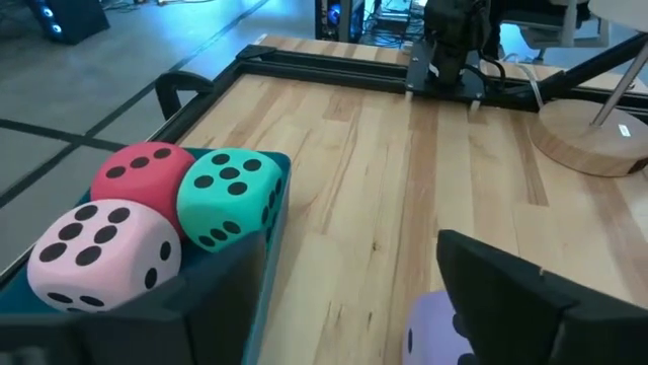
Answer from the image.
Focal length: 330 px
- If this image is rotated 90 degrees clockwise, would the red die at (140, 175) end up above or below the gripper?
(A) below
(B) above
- B
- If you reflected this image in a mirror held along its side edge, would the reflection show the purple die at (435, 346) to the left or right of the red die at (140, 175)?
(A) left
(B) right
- A
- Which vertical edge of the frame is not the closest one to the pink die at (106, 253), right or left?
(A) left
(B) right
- B
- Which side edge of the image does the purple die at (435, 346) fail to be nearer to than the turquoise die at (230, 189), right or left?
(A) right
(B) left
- B
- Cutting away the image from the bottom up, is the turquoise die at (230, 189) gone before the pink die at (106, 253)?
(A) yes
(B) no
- B
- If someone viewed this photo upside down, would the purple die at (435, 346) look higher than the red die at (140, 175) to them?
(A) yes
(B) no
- A
